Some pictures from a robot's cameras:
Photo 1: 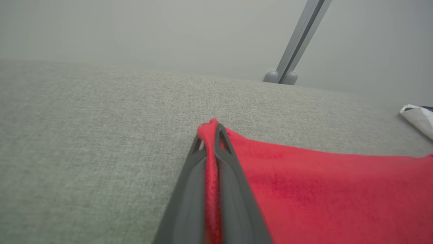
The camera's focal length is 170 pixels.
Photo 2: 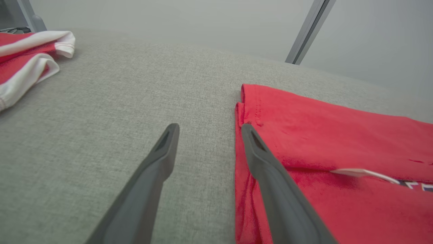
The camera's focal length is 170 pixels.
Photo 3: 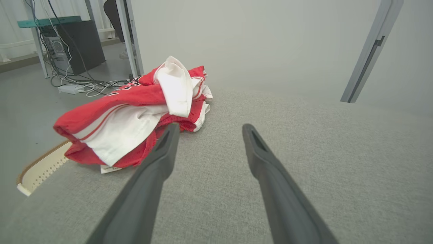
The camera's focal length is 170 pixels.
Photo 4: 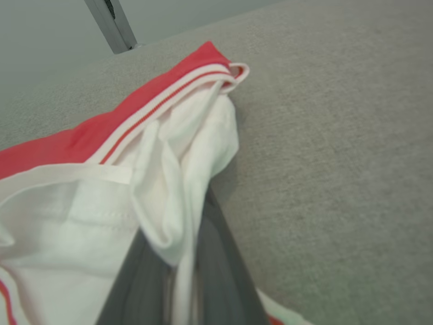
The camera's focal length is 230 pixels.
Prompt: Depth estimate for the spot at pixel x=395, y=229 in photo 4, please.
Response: Estimated at 9.6cm.

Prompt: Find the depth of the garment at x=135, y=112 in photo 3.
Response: It's 23.6cm away.

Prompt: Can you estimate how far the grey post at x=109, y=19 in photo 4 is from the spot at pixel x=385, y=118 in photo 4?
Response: About 55.5cm apart.

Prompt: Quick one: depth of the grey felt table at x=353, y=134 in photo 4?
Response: I'd say 12.4cm.

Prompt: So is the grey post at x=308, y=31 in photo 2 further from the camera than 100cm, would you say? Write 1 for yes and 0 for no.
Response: 0

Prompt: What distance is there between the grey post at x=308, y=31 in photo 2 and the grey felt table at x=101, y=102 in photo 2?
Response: Around 61.7cm, point to point.

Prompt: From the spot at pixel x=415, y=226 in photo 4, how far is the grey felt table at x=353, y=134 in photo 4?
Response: Close to 4.9cm.

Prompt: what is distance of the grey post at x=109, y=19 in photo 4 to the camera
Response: 46.5cm or so.

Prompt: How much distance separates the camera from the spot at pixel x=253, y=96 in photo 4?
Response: Close to 15.3cm.

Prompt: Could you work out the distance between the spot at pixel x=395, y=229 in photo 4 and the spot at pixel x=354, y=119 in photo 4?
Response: About 6.0cm.

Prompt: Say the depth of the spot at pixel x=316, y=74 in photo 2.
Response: Maybe 27.9cm.

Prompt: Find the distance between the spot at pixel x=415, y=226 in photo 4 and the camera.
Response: I'd estimate 9.6cm.

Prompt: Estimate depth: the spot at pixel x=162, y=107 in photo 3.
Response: The depth is 26.3cm.

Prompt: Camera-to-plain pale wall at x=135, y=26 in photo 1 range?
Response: Maybe 41.7cm.

